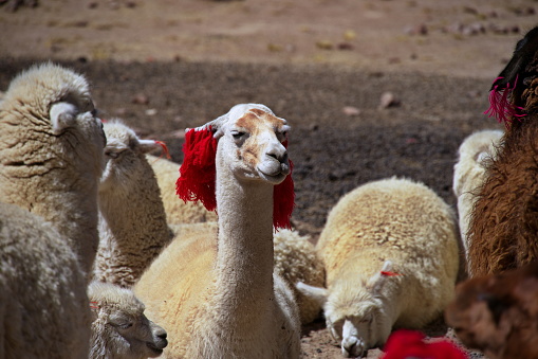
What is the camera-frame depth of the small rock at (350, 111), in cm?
2264.1
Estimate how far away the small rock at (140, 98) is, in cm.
2325.8
